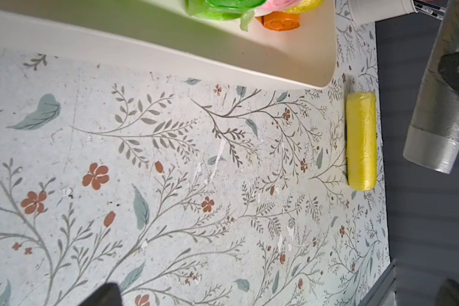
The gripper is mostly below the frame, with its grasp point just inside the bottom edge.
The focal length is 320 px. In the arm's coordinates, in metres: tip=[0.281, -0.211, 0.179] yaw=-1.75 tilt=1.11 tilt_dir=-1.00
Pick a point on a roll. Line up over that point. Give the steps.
Roll: at (446, 90)
Going straight down, the gripper lands at: (44, 241)
Error right in the image ≈ 0.206 m
Error up in the image ≈ 0.100 m
Image right, in the arm's axes = (cos(yaw), sin(yaw)) = (cos(-1.75), sin(-1.75)) = (-0.178, -0.984)
Image up, in the arm's axes = (-sin(yaw), cos(yaw)) = (0.984, -0.178)
Move = error right · image right + error up · image up = 0.206 · (-0.178, -0.984) + 0.100 · (0.984, -0.178) = (0.062, -0.221) m
New position = tip + move = (0.281, -0.211) + (0.062, -0.221) = (0.343, -0.432) m
Length of the move = √(0.062² + (-0.221)²) = 0.230 m
Lined up before the move (within 0.02 m)? 0.230 ≥ 0.02, so no
